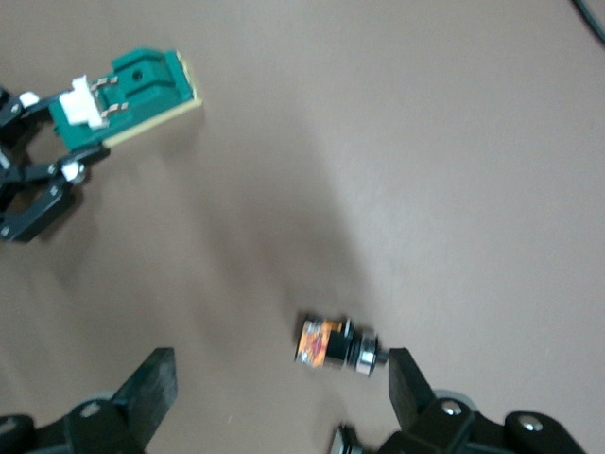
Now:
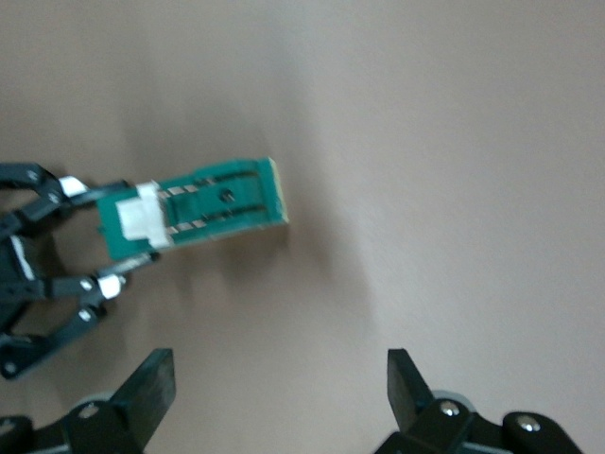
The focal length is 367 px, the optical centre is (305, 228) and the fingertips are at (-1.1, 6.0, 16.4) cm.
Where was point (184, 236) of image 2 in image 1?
[116, 119]
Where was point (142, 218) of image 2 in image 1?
[80, 105]
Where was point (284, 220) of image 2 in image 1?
[195, 99]
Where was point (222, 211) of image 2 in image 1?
[136, 88]
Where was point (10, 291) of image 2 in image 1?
out of view
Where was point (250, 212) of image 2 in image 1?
[159, 86]
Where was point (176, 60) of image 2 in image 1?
out of view
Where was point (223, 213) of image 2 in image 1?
[137, 89]
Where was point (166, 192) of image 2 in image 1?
[96, 84]
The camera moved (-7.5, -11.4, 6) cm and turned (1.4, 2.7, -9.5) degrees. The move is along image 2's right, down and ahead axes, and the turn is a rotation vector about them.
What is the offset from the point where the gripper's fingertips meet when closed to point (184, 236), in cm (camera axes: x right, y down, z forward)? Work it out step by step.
Match in image 1: (116, 119)
Lens distortion: small
Corrected for the turn = (116, 119) rotated by (-1.4, -2.7, 9.5) degrees = (116, 95)
Shift in y = 95 − 236 = -141 px
Pixels from centre = 95 − 228 = -133 px
Depth = (focal length × move down − pixels from centre × move ahead) / shift = (367 × (-11.4) − (-133) × 6) / (-141) = (-4183.8 − (-798)) / (-141) = -3385.8 / (-141) = 24.0 cm
Right of the camera = (x − centre x) × depth / focal length = (184 − 305) × 24.0 / 367 = -7.9 cm
Down from the camera = (y − centre y) × depth / focal length = (236 − 228) × 24.0 / 367 = 0.5 cm
From the fingertips = (right, down, depth) − fingertips = (-7.9, 0.5, 24.0) − (-1.1, 6.0, 16.4) = (-6.8, -5.5, 7.6) cm
Between the fingers? no
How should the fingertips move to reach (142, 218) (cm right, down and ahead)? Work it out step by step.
Match in image 1: (80, 105)
Lens distortion: small
Corrected for the turn = (80, 105) rotated by (-1.4, -2.7, 9.5) degrees = (81, 74)
Shift in y = 74 − 218 = -144 px
Pixels from centre = 74 − 228 = -154 px
Depth = (focal length × move down − pixels from centre × move ahead) / shift = (367 × (-11.4) − (-154) × 6) / (-144) = (-4183.8 − (-924)) / (-144) = -3259.8 / (-144) = 22.6 cm
Right of the camera = (x − centre x) × depth / focal length = (142 − 305) × 22.6 / 367 = -10.0 cm
Down from the camera = (y − centre y) × depth / focal length = (218 − 228) × 22.6 / 367 = -0.6 cm
From the fingertips = (right, down, depth) − fingertips = (-10.0, -0.6, 22.6) − (-1.1, 6.0, 16.4) = (-8.9, -6.6, 6.2) cm
Between the fingers? no
